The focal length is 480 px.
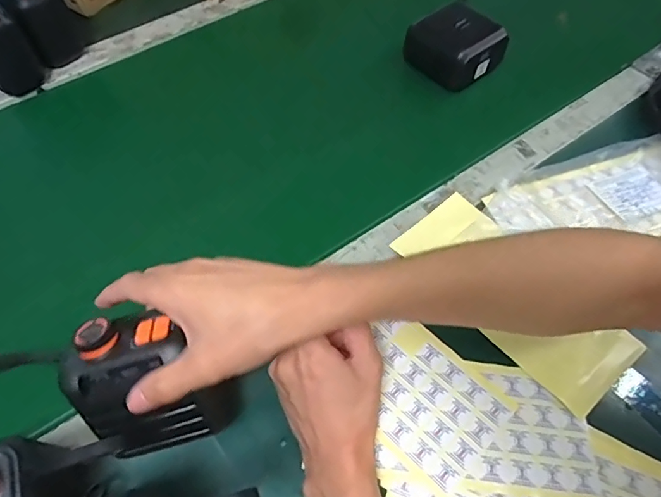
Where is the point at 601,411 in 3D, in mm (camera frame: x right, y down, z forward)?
(215, 129, 386)

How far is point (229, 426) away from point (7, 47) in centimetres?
48.2

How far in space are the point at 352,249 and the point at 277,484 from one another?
209 mm

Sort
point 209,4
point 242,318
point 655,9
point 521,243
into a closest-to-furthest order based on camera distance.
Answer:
point 242,318 → point 521,243 → point 209,4 → point 655,9

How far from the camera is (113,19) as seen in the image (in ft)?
2.10

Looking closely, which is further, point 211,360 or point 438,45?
point 438,45

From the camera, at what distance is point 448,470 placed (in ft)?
1.14

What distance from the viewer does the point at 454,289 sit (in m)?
0.29

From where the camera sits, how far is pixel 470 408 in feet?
1.22

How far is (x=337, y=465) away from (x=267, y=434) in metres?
0.07

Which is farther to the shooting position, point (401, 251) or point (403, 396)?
point (401, 251)

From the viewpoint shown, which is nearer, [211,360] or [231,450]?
[211,360]

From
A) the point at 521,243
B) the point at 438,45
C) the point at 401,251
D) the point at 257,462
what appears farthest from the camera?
the point at 438,45

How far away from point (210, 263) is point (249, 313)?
52 millimetres

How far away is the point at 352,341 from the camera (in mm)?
335

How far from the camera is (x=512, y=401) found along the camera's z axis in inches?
14.73

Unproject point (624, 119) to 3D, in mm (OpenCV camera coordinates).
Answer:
(325, -142, 538)

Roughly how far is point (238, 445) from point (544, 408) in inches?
9.29

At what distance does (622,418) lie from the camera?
381mm

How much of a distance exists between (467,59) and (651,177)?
0.22 metres

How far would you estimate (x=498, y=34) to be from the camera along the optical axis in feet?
1.82

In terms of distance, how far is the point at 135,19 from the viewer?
25.15 inches

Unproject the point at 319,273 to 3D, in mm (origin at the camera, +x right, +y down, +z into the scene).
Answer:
(-7, 15, 286)
